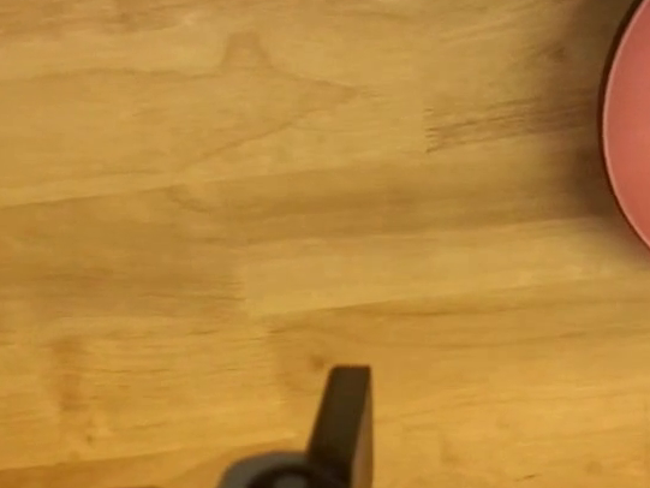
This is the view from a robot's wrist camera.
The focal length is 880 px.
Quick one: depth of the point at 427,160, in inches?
Depth: 18.0 in.

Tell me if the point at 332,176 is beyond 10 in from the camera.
yes

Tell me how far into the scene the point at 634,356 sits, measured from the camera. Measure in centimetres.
The depth is 47.5 cm.

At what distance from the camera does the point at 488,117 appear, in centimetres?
Maybe 44.8 cm.

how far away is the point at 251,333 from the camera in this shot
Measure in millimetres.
Roughly 499 mm.

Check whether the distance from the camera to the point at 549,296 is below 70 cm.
yes

